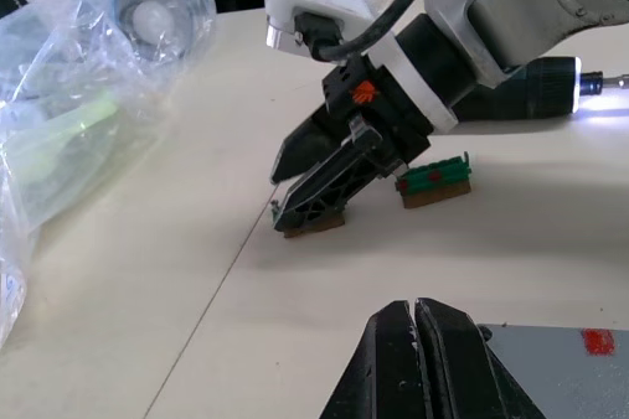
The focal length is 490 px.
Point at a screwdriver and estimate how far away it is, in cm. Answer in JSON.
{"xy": [545, 91], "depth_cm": 31.0}
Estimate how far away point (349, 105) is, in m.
0.246
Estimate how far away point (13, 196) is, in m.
0.307
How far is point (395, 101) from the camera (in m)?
0.242
